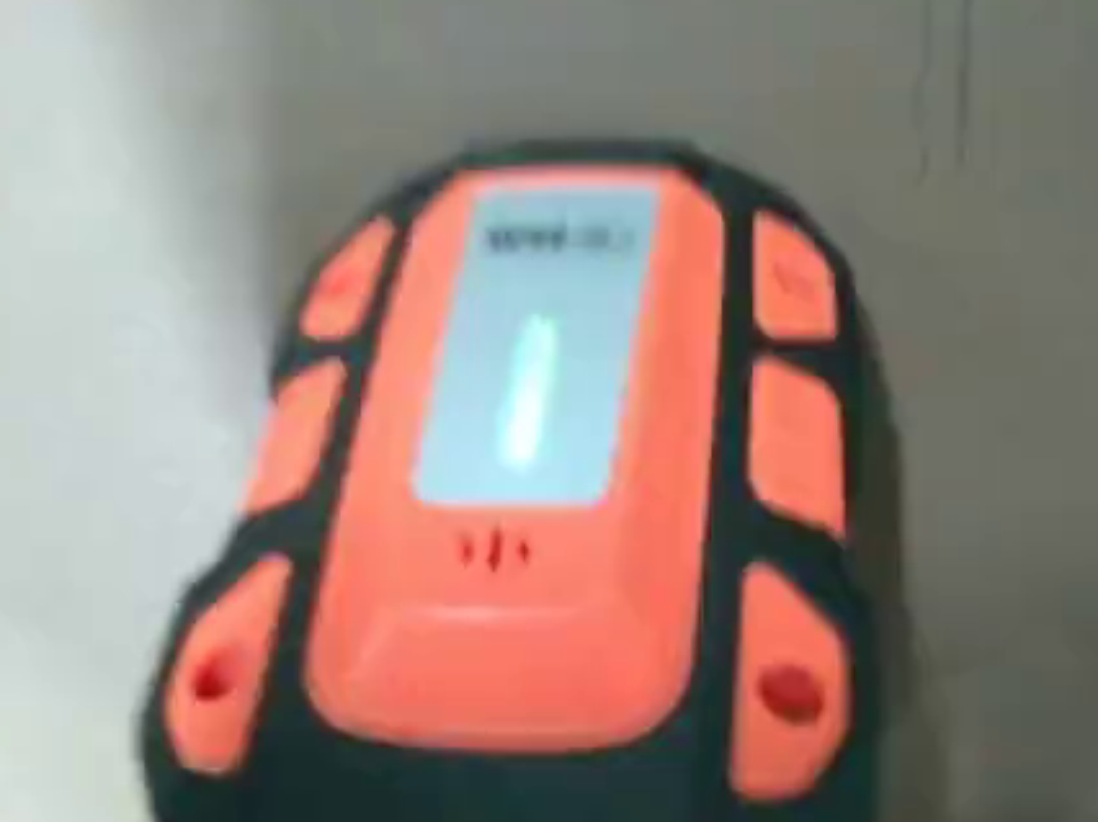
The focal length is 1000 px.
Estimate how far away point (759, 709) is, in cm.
8.4
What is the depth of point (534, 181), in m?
0.118
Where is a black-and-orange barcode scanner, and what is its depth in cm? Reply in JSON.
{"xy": [514, 717], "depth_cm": 8.2}
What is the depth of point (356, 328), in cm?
11.0
